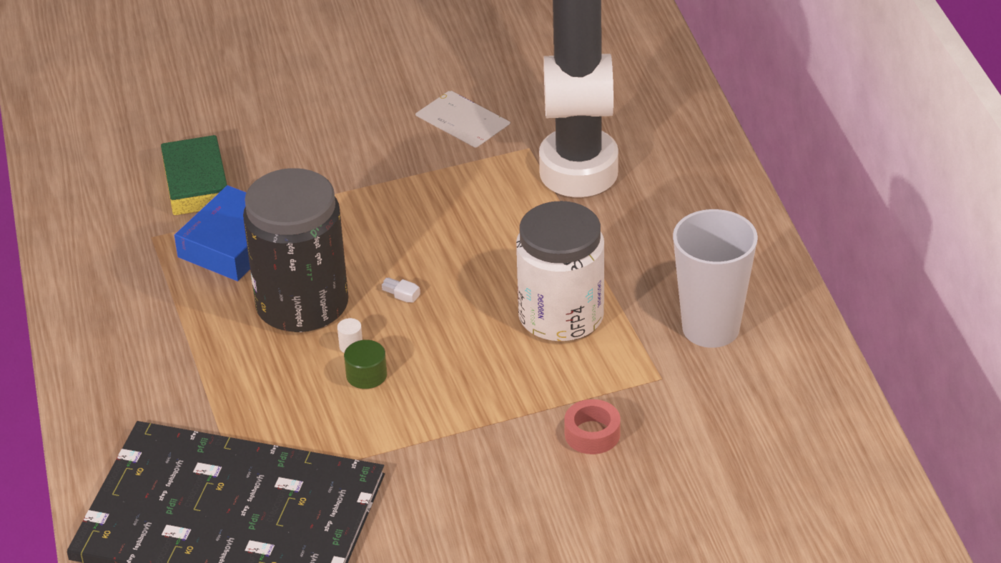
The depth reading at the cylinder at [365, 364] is seven feet.
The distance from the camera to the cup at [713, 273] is six feet.
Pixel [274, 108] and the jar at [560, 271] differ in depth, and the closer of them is the jar at [560, 271].
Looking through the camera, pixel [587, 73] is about seven feet away.
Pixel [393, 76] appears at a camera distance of eight feet.
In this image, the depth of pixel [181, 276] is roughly seven feet.
